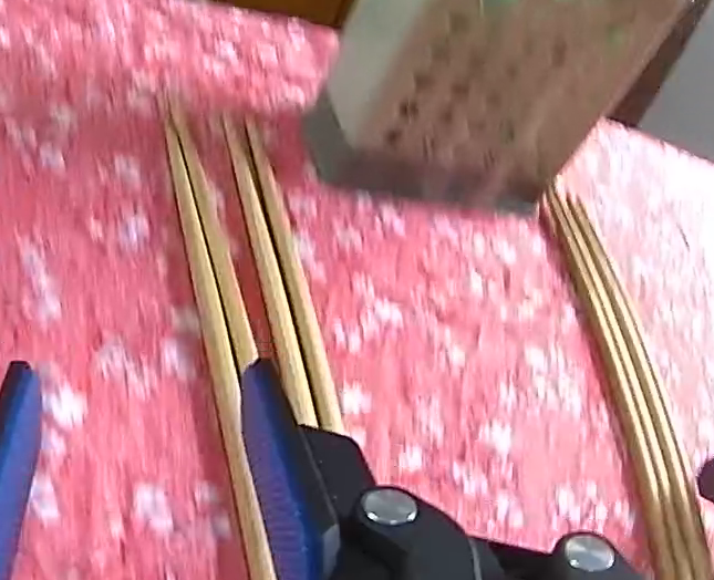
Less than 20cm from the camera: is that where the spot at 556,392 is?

No

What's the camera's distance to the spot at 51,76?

Approximately 26.0cm

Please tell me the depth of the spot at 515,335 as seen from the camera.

Approximately 28.2cm

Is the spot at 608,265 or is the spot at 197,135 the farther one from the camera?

The spot at 608,265

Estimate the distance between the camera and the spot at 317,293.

Approximately 24.8cm

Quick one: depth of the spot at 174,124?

Approximately 27.2cm

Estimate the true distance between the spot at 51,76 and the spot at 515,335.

Approximately 22.6cm

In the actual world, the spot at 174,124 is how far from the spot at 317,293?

Approximately 9.6cm

